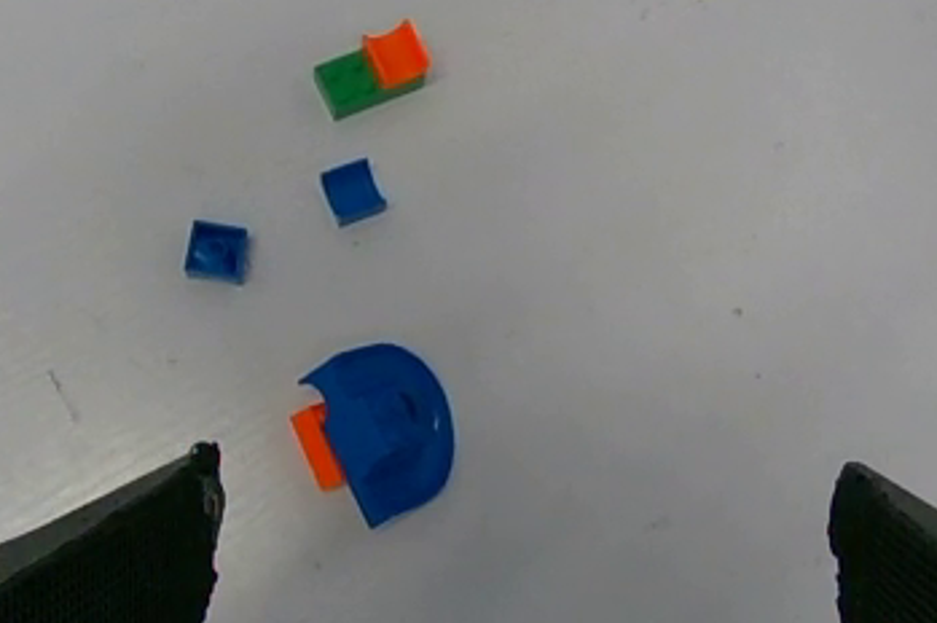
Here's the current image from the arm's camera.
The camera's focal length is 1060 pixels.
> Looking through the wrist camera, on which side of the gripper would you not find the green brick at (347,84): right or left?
Right.
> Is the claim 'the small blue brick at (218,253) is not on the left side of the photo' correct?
No.
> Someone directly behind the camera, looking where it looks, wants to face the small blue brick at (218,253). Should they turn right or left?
Left.
